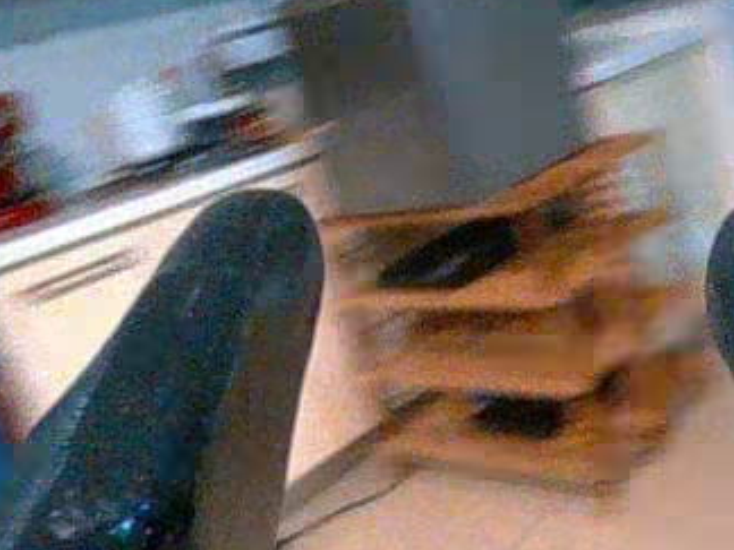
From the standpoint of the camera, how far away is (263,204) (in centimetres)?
9.7

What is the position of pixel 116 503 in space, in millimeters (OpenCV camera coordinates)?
(-16, 15, 62)

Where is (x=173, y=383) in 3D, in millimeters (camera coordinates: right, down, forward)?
(-14, 8, 68)

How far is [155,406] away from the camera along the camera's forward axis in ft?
0.219

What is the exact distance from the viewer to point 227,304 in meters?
0.077

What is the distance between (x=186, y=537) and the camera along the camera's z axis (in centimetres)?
6.4

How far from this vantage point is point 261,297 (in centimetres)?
8.1

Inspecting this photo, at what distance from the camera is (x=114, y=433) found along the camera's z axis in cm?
6.5

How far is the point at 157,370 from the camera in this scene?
69mm

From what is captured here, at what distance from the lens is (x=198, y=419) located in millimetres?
67

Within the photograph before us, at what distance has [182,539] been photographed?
0.064m
